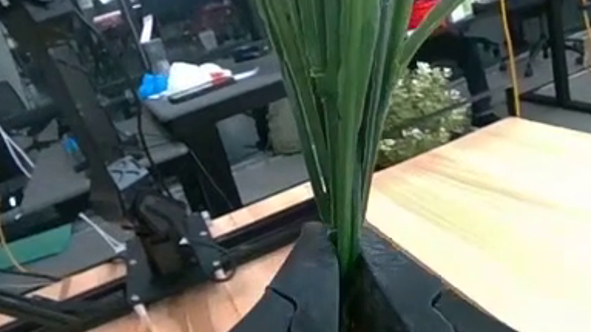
Query: does point <96, 127> exceed 0.27 m in distance from the camera
Format: JSON
Result: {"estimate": true}
Query: If you measured from the camera, would point <238, 54> or point <266, 130> be closer? Format: JSON
Result: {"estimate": "point <238, 54>"}
Query: Distance of point <2, 159> relative to point <96, 127>? Give it in metres. Format: JSON
Result: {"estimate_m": 3.17}
Query: How long would a straight line from point <266, 130> to point <23, 121> be? Give it in metres. Format: JSON
Result: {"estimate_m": 1.64}
Query: For this image, determine the depth of point <23, 121>. Give it in metres. Format: JSON
Result: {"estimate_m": 3.35}
Query: Would you say point <2, 159> or point <198, 277> is farther from the camera? Format: JSON
Result: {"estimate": "point <2, 159>"}
Query: Measure how far point <238, 54> and point <179, 181> are from each other. Give it in metres. Format: JSON
Result: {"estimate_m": 0.57}
Query: depth from camera for point <179, 181>
Give it in metres. Format: JSON
Result: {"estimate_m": 1.13}
